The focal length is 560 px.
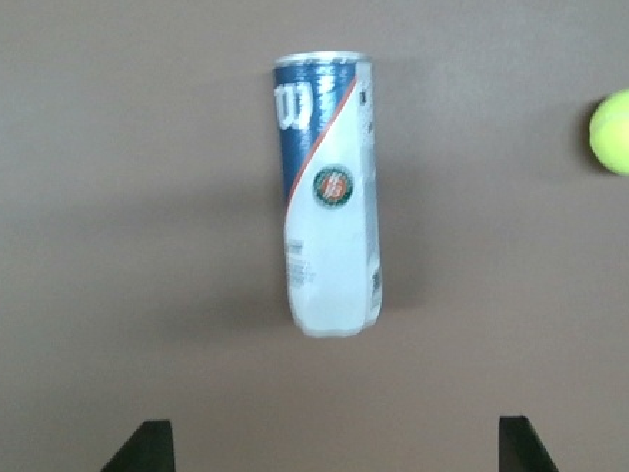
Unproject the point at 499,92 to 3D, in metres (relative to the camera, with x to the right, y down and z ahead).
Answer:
(0.153, -0.119, 0.443)

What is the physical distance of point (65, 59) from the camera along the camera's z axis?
478 millimetres

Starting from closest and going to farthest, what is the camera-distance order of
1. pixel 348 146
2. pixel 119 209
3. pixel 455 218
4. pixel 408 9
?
1. pixel 348 146
2. pixel 408 9
3. pixel 455 218
4. pixel 119 209

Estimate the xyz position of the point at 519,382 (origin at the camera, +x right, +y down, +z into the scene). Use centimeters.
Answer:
(18.7, 13.4, 48.9)

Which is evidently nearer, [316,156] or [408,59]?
[316,156]

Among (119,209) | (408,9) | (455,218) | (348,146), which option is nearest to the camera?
(348,146)

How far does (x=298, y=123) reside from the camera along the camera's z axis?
40.2cm

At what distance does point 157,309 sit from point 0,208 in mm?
161

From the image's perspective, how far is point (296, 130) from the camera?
1.327 feet

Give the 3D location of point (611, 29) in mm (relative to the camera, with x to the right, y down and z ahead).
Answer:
(241, -169, 422)

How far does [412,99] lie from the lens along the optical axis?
453 mm

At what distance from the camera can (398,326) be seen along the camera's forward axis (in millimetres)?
492

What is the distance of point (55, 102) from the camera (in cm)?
48.6

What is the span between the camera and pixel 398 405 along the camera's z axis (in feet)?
1.66

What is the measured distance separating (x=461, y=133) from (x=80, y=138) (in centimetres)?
32.2

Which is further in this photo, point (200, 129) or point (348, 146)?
point (200, 129)

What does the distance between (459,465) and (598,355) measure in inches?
6.49

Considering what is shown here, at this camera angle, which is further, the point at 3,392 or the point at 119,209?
the point at 3,392

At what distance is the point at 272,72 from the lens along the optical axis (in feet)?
1.51

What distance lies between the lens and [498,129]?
1.473 feet

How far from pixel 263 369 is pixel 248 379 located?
1.8 centimetres

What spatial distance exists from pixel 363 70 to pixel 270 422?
1.075 ft

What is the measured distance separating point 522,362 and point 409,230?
159 mm
